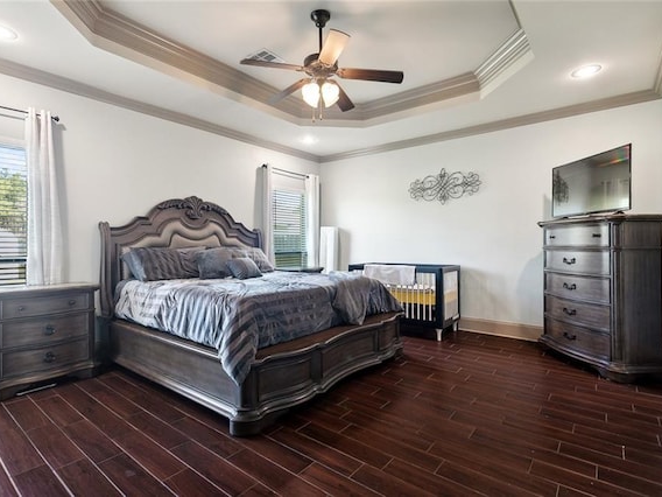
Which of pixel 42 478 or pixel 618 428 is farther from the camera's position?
pixel 618 428

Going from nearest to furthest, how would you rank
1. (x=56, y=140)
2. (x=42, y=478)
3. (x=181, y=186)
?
1. (x=42, y=478)
2. (x=56, y=140)
3. (x=181, y=186)

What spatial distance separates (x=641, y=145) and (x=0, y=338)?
598cm

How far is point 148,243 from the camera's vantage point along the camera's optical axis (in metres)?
3.89

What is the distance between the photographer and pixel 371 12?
269cm

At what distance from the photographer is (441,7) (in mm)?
2634

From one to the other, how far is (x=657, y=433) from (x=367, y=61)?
3.60 metres

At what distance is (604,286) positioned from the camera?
3.09 m

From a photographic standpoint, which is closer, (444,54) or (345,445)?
(345,445)

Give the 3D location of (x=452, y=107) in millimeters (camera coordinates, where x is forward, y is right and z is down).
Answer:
(4020, 1374, -1583)

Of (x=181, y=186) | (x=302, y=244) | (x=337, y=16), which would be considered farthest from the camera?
(x=302, y=244)

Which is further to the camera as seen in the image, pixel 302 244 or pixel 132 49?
pixel 302 244

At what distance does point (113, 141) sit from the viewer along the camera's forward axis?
12.1 feet

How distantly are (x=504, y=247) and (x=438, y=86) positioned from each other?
2094 millimetres

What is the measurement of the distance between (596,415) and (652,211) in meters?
2.36

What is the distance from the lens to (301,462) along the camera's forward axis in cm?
191

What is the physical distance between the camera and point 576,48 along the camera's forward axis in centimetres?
282

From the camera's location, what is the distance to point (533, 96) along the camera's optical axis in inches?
147

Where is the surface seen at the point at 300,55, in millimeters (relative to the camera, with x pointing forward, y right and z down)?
(3337, -290, -1808)

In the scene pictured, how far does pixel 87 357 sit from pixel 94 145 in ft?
6.69

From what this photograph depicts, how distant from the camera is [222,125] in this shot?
15.2ft

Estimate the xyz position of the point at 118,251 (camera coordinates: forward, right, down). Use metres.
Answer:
(3.64, -2.18, 0.03)

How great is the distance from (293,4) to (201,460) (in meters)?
3.05
